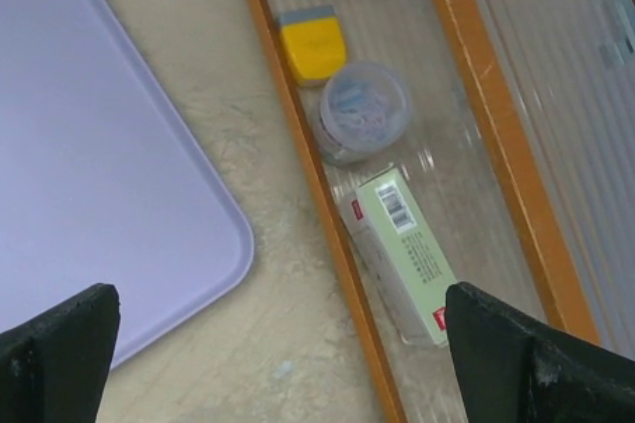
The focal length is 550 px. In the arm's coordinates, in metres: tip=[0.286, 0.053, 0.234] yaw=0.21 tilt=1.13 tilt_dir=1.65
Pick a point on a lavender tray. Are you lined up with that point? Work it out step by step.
Lavender tray: at (16, 165)
Where the gripper would land if it went straight down: (196, 332)
Gap right in the image ≈ -0.116 m
Gap up in the image ≈ 0.101 m
Image right, in the arm's axes = (cos(yaw), sin(yaw)) = (cos(0.21), sin(0.21)) = (0.978, 0.208)
Image up, in the arm's axes = (-sin(yaw), cos(yaw)) = (-0.208, 0.978)
Move = gap right × image right + gap up × image up = -0.116 × (0.978, 0.208) + 0.101 × (-0.208, 0.978) = (-0.134, 0.075) m
New position = tip + move = (0.286, 0.053) + (-0.134, 0.075) = (0.152, 0.128) m
Distance to move = √((-0.134)² + 0.075²) = 0.154 m
Lined up (within 0.02 m)? 0.154 ≥ 0.02, so no
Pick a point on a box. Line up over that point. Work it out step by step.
Box: at (393, 238)
Where the gripper would land if it went straight down: (196, 332)
Gap right in the image ≈ 0.114 m
Gap up in the image ≈ 0.055 m
Image right, in the arm's axes = (cos(yaw), sin(yaw)) = (cos(0.21), sin(0.21)) = (0.978, 0.208)
Image up, in the arm's axes = (-sin(yaw), cos(yaw)) = (-0.208, 0.978)
Move = gap right × image right + gap up × image up = 0.114 × (0.978, 0.208) + 0.055 × (-0.208, 0.978) = (0.100, 0.078) m
New position = tip + move = (0.286, 0.053) + (0.100, 0.078) = (0.386, 0.131) m
Distance to move = √(0.100² + 0.078²) = 0.127 m
Lined up to begin with (within 0.02 m)? 0.127 ≥ 0.02, so no
